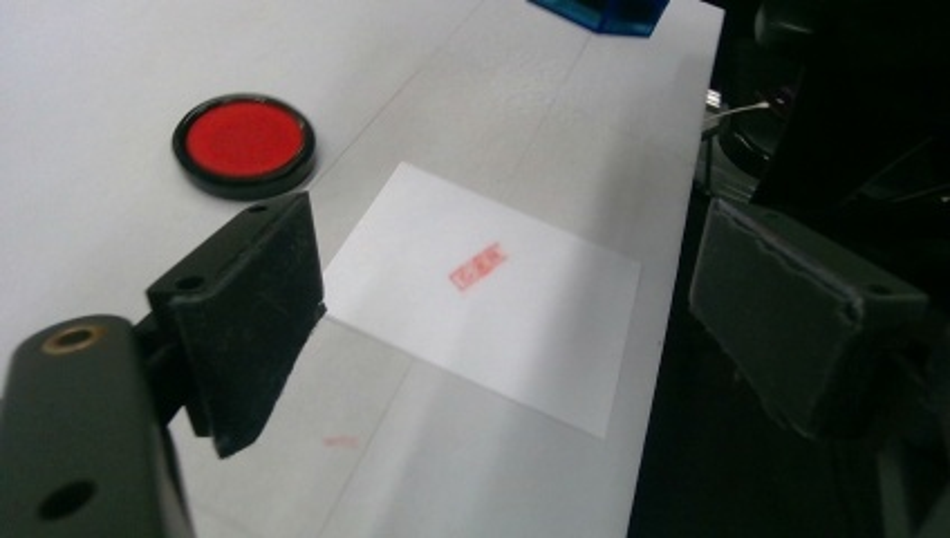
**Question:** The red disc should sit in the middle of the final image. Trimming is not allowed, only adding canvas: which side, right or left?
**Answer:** left

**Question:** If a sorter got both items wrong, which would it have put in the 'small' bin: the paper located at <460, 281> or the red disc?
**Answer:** the paper

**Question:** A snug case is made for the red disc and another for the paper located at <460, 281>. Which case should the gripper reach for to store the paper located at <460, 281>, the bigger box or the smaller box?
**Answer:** the bigger box

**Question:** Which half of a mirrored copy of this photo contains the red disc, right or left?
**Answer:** right

